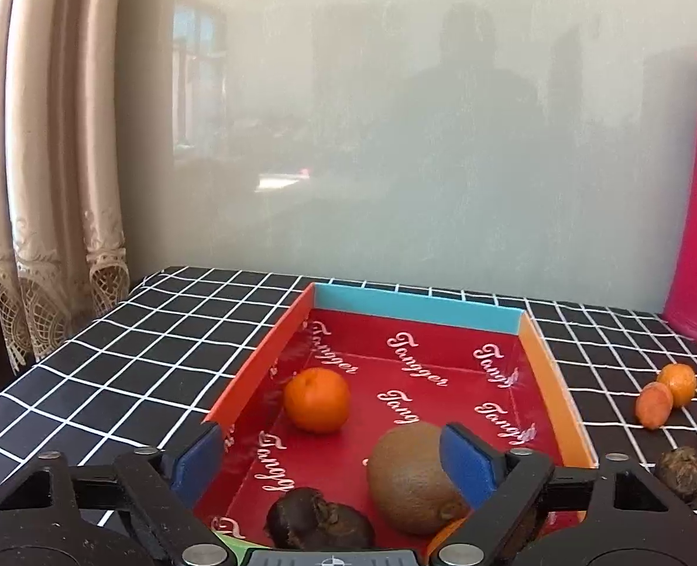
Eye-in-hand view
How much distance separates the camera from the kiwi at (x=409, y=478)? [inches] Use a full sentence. The camera sees the kiwi at (x=409, y=478) at a depth of 6.7 in.
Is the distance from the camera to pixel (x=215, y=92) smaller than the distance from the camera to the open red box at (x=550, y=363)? no
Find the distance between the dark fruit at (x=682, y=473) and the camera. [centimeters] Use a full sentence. Along the camera's viewing axis, the dark fruit at (x=682, y=473) is 18.4 cm out.
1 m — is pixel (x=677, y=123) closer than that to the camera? yes
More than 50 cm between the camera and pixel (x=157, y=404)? no
